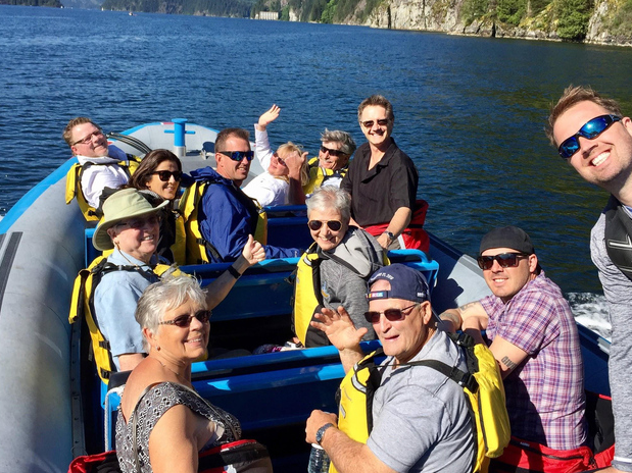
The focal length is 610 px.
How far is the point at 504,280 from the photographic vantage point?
119 inches

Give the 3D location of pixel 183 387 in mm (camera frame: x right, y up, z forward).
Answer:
(-502, -573, 2306)

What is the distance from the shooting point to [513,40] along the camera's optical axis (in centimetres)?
6835

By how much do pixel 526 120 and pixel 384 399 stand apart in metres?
21.9

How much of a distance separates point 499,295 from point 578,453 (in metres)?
0.80

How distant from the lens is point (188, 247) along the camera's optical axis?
177 inches

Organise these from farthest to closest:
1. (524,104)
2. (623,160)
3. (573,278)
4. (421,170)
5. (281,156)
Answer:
1. (524,104)
2. (421,170)
3. (573,278)
4. (281,156)
5. (623,160)

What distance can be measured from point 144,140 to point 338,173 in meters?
4.32

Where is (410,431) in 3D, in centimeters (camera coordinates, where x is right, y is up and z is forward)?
(33, -69, 215)

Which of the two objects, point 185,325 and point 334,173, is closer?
point 185,325

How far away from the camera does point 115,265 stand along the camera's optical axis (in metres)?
3.17

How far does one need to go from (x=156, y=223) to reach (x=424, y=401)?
6.20 feet

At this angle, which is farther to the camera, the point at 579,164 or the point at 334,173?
the point at 334,173

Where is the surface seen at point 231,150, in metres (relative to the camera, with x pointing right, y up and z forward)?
(-0.59, 0.60, 4.22)

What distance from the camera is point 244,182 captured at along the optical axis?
8518 mm

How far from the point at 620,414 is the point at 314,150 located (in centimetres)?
1505

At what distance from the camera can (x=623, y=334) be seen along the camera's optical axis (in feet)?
8.06

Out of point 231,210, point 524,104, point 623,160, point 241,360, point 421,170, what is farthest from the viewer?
point 524,104

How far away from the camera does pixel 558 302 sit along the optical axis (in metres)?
2.85

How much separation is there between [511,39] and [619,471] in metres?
75.2

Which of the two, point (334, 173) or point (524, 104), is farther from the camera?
point (524, 104)

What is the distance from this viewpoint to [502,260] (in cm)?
299

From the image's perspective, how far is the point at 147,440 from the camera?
7.14 feet
